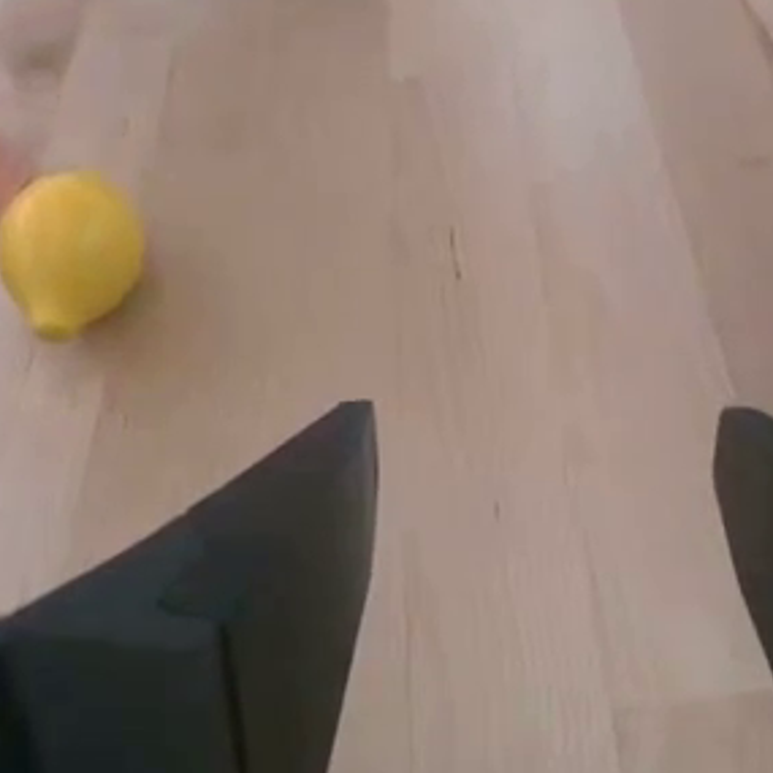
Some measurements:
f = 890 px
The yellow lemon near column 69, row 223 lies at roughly 269 mm from the camera.
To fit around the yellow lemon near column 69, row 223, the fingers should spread 45 mm.
